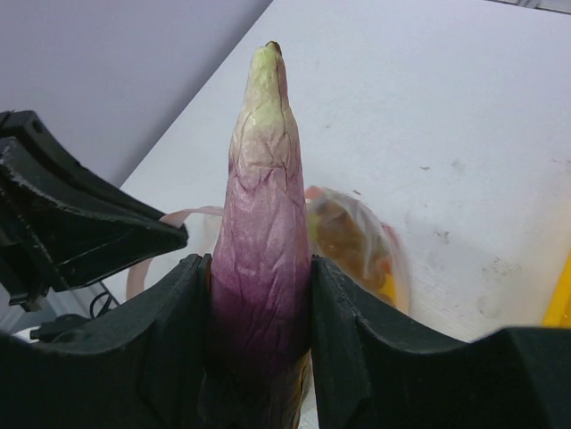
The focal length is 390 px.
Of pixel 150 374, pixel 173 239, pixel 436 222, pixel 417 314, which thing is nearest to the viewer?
pixel 150 374

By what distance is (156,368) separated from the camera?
78 millimetres

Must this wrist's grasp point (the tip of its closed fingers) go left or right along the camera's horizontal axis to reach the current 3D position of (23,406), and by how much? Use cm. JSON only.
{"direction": "left", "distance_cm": 1.7}

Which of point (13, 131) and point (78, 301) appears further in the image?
point (78, 301)

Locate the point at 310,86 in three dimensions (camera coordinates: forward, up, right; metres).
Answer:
(0.641, 0.211, 0.040)

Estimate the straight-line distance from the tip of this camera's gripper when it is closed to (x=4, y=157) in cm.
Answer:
13.6

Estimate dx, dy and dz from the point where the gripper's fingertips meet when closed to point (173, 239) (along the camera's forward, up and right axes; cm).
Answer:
(10.2, 0.2, -6.3)

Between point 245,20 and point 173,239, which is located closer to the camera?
point 173,239

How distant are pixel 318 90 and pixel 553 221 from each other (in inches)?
14.70

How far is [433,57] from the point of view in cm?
57.8

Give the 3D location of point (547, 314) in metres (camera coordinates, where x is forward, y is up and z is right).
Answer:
(0.355, -0.089, 0.234)

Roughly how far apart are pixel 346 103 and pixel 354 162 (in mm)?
108

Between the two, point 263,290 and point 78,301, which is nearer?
point 263,290

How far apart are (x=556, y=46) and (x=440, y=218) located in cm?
27.9

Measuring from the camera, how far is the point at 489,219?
46.0cm

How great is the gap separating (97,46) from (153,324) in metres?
0.639

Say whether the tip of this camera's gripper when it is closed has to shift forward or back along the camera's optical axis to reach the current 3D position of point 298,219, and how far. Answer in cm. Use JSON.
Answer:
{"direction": "back", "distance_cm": 3.0}

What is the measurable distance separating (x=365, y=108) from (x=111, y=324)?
560 millimetres

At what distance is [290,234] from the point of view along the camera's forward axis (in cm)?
11.7

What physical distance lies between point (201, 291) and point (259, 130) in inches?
2.13

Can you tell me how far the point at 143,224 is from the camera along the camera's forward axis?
0.775 feet

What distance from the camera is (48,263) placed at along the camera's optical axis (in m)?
0.219

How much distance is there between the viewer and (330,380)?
0.105 metres

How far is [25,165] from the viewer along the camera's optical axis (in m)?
0.190

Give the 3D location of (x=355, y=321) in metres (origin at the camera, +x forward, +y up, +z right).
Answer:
(0.083, -0.023, 0.015)

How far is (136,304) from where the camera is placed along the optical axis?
91 millimetres

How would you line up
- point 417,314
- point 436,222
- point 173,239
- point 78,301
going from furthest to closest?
1. point 78,301
2. point 436,222
3. point 417,314
4. point 173,239
